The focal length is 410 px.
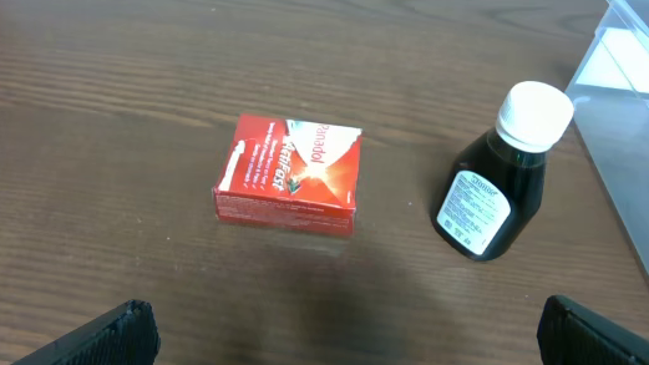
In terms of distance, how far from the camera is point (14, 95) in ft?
1.072

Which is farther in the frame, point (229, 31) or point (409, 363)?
point (229, 31)

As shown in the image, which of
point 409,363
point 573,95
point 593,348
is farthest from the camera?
point 573,95

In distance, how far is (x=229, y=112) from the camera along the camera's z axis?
33.0cm

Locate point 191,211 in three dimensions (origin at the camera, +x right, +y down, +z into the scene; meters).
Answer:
(-0.086, 0.018, 0.265)

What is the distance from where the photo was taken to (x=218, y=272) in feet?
0.782

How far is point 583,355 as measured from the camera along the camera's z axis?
2.85 inches

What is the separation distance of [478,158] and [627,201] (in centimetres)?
15.6

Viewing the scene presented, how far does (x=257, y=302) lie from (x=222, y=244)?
0.144ft

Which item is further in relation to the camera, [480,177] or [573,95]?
[573,95]

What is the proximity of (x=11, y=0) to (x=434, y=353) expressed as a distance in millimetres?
515

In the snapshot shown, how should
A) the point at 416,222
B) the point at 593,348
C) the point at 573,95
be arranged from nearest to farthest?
the point at 593,348
the point at 416,222
the point at 573,95

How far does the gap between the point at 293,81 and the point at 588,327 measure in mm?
320

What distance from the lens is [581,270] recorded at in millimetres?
253

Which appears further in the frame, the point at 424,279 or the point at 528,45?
the point at 528,45

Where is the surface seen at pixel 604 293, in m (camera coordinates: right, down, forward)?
(0.174, 0.069, 0.243)

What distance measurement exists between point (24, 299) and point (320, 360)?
0.162 meters

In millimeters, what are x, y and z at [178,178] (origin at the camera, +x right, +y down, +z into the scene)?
(-100, -3, 282)

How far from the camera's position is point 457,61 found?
40.0 centimetres

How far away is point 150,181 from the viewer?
10.97 inches

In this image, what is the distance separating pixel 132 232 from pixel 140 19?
0.263 m

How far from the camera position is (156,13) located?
0.424 meters

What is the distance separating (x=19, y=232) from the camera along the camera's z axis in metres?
0.247
